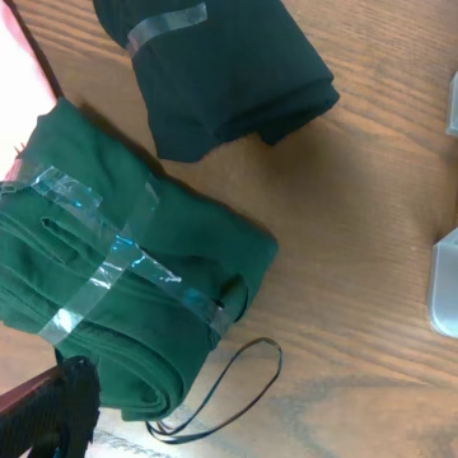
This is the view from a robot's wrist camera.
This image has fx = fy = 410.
Give me the fingertip distance to the folded green garment located at (x=94, y=280). [mm] Number only. -> 172
